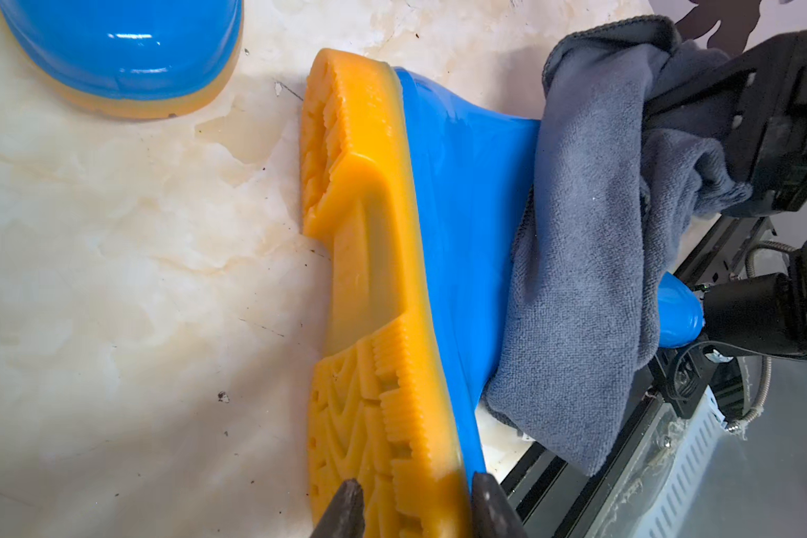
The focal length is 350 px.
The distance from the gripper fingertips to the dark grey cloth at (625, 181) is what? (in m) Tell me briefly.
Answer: Around 0.171 m, I'd say.
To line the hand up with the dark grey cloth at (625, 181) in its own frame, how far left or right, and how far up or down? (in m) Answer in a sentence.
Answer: Go 0.107 m to the right and 0.059 m up.
